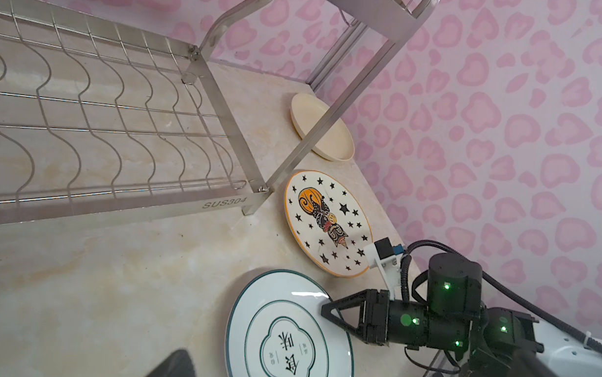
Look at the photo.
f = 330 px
The depth of the spot at pixel 209,242 is 480 millimetres.
In camera coordinates, the spot at pixel 548,268 has a depth of 653 millimetres.
Of the spot at pixel 585,101 and the spot at pixel 438,203, the more remote from the camera is the spot at pixel 438,203.
The camera is separated from the spot at pixel 139,286 by 398 millimetres.
